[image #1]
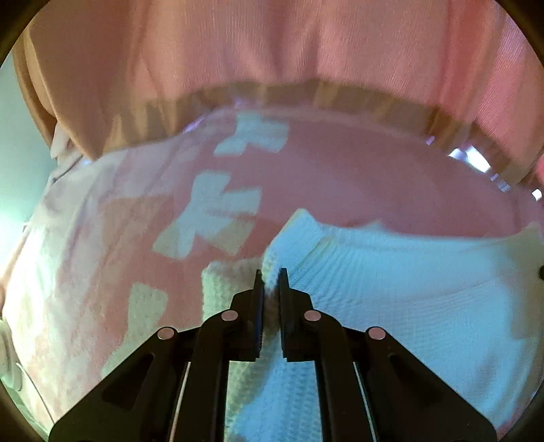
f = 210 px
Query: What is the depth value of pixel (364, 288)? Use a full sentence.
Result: Judging by eye, pixel (364, 288) is 14.5cm from the camera.
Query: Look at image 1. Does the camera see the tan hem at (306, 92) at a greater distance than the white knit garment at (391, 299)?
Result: Yes
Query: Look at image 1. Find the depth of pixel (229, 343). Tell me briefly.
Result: The depth of pixel (229, 343) is 6.7cm.
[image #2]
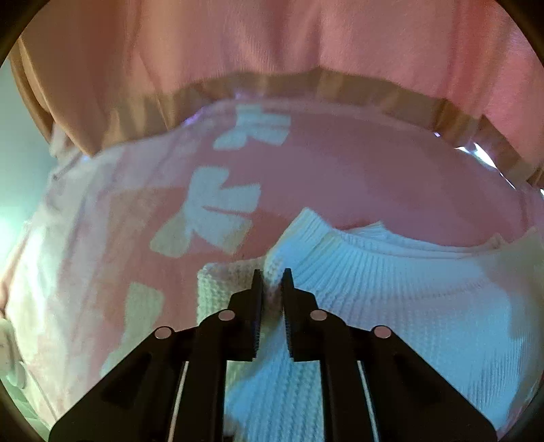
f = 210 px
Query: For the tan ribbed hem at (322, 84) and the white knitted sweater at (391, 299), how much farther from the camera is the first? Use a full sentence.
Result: Relative to the white knitted sweater at (391, 299), the tan ribbed hem at (322, 84) is further back by 11.4cm.
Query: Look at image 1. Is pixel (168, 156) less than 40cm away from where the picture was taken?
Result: Yes
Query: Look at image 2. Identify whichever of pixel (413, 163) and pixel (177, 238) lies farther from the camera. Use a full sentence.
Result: Of pixel (413, 163) and pixel (177, 238), the one with the larger depth is pixel (413, 163).
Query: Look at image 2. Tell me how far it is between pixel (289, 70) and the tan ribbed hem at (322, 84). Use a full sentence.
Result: Measured point to point, pixel (289, 70) and the tan ribbed hem at (322, 84) are 5.4cm apart.
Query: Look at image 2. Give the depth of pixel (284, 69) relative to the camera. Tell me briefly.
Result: Pixel (284, 69) sits 21.9cm from the camera.
